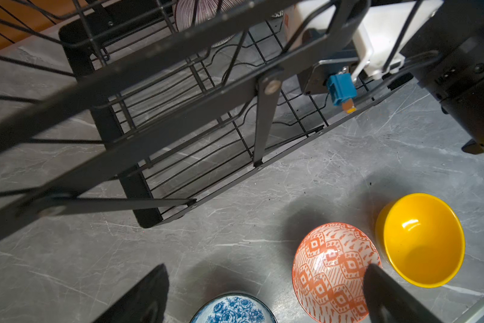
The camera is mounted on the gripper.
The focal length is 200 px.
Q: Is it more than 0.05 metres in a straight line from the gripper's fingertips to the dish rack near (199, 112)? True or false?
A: true
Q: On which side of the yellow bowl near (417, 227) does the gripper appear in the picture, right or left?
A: left
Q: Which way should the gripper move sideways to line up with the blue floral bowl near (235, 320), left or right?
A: left
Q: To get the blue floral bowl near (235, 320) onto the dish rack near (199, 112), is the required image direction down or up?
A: up
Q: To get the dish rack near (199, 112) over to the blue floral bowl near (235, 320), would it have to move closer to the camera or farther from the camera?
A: farther
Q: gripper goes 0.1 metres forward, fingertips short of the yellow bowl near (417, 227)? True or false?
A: true
